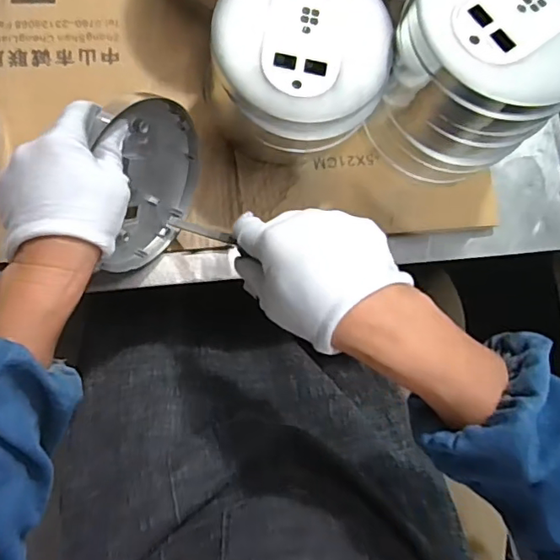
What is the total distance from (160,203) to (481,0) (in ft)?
0.90

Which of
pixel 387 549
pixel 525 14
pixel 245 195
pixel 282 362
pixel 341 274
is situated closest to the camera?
pixel 341 274

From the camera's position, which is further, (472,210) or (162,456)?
(472,210)

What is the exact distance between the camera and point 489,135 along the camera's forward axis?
42.6cm

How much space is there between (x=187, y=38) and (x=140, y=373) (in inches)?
12.19

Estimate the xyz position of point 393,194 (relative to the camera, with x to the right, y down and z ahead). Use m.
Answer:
(0.099, -0.077, 0.485)

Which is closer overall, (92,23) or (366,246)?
(366,246)

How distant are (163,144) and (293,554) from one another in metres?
0.31

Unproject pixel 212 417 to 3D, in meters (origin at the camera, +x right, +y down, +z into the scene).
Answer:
(-0.063, 0.122, 0.493)

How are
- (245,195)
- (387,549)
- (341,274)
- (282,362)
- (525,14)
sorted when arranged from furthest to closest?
1. (282,362)
2. (245,195)
3. (387,549)
4. (525,14)
5. (341,274)

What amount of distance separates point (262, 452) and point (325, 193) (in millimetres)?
224

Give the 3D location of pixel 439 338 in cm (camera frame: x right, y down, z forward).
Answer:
(8.6, 3.1, 31.0)

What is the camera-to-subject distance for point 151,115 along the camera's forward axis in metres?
0.38

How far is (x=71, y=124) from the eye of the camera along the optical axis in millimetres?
314

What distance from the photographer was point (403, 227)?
19.27 inches

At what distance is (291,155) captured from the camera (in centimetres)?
46.8

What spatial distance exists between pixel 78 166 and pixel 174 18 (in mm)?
232

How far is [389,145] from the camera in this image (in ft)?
1.54

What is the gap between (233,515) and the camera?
41.5 centimetres

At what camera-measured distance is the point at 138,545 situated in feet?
1.33

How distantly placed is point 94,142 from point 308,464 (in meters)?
0.30

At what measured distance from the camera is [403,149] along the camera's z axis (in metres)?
0.47

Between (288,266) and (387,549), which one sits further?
(387,549)
